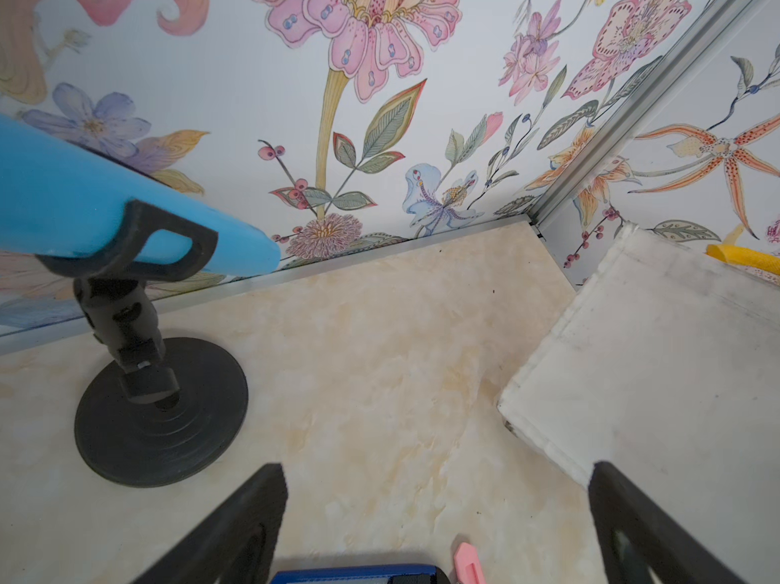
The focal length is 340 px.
[INFO] lateral move to align with the blue tube at <48, 194>: left by 10.9 centimeters
[INFO] gripper tip distance to the black stand at <158, 391>: 16.6 centimeters
